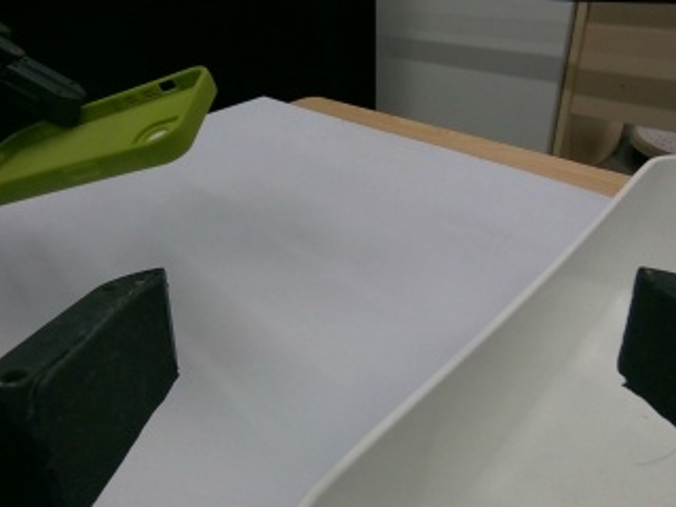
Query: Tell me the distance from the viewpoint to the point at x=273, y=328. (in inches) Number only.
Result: 11.6
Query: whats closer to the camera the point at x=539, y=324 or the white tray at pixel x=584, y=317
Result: point at x=539, y=324
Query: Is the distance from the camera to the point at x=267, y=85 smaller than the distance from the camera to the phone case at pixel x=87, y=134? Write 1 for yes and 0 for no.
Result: 0
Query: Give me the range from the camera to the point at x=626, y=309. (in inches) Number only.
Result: 11.0
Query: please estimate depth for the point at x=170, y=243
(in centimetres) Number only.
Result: 39.1
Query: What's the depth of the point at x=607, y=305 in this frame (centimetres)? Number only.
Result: 27.1
